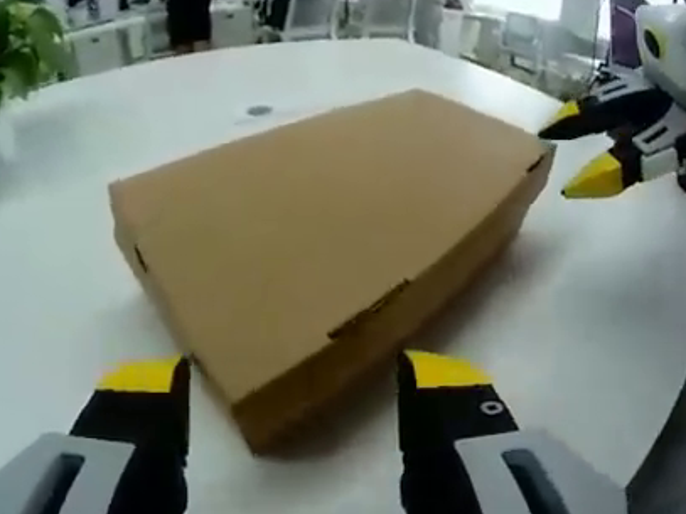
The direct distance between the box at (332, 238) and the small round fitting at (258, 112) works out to 42 cm.
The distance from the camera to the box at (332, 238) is 15 cm.
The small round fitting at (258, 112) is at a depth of 50 cm.
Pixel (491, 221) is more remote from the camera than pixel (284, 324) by 7 cm.
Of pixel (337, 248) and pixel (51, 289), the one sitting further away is pixel (51, 289).
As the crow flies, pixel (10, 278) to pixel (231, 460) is 26 cm.
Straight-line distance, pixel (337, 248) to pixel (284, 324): 4 cm.
